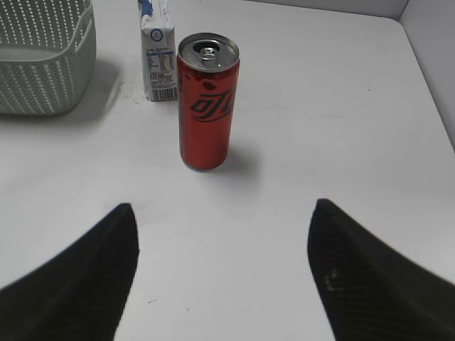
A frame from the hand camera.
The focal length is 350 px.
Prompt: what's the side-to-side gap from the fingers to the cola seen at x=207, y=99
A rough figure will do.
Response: left by 1 cm

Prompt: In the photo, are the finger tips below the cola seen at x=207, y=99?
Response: yep

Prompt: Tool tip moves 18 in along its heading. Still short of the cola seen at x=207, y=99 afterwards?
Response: nope

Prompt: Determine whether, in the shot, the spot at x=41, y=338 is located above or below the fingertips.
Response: below

